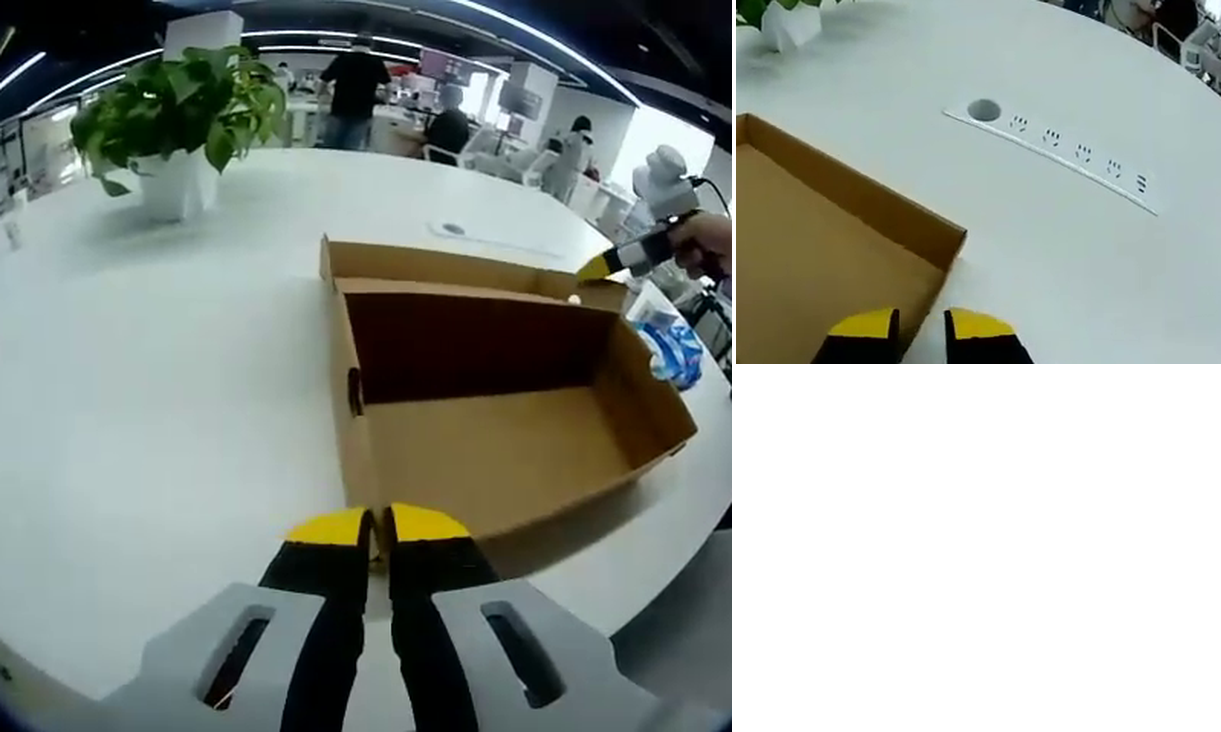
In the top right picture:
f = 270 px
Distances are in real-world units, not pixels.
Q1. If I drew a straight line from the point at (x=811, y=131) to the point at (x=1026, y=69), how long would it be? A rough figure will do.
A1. 0.32m

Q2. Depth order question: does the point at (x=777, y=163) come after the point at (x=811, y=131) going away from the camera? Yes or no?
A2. no

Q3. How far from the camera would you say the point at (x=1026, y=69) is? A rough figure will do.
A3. 0.39m

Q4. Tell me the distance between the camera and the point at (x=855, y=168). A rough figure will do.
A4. 0.25m

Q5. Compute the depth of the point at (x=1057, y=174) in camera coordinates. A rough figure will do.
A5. 0.28m

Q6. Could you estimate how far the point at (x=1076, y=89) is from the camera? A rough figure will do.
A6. 0.38m

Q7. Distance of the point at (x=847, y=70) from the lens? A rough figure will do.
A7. 0.36m

